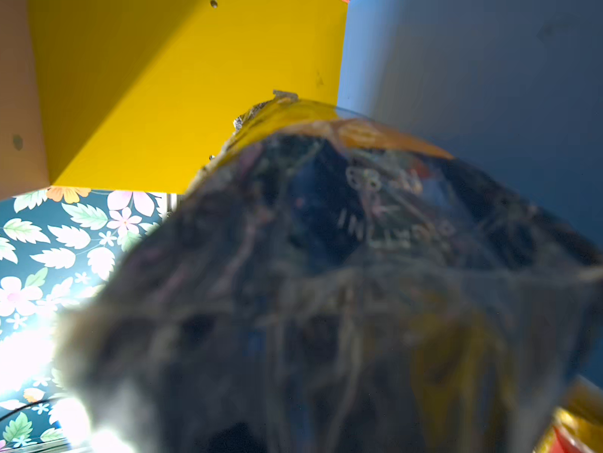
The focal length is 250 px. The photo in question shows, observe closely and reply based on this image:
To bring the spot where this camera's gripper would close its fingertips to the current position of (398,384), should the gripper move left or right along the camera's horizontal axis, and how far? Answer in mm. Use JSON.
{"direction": "right", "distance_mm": 17}

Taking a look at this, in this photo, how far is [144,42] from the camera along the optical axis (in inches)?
9.09

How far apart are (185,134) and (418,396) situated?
26.8 centimetres

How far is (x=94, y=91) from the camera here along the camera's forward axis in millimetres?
235

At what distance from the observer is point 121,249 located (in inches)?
26.46

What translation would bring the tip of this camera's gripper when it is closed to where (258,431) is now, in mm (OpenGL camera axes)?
(-20, 3, 34)

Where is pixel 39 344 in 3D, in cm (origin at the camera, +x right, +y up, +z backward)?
(-60.7, -25.7, -68.2)

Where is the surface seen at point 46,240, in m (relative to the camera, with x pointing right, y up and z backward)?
(-0.552, -0.027, -0.628)

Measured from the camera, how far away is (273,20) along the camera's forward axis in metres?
0.244

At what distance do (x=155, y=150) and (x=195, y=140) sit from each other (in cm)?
3.6

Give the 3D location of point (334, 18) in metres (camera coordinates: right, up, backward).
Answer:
(0.035, 0.206, -0.258)

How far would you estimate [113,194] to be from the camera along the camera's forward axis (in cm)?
63.7

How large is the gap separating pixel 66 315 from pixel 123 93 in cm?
22.9

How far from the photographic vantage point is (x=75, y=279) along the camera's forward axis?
664mm

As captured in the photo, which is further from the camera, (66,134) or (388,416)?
(66,134)

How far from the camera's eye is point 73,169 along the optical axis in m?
0.248

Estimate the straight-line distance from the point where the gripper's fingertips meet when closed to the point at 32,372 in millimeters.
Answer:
922

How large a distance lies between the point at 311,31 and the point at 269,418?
0.985 feet

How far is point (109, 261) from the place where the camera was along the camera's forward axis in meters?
0.672

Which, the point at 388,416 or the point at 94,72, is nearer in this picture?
the point at 388,416

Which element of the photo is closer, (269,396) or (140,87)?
(269,396)

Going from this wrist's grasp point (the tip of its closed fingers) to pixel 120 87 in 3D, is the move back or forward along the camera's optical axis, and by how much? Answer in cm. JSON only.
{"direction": "forward", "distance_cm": 14.1}

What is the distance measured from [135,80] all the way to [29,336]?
73.4 cm

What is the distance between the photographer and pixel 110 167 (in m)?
0.253

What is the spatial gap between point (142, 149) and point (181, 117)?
4.5cm
